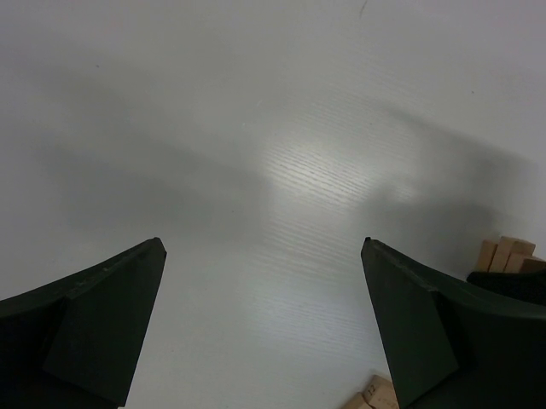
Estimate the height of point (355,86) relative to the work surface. 0.000 metres
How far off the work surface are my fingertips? 0.137 metres
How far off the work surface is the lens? 0.280 metres
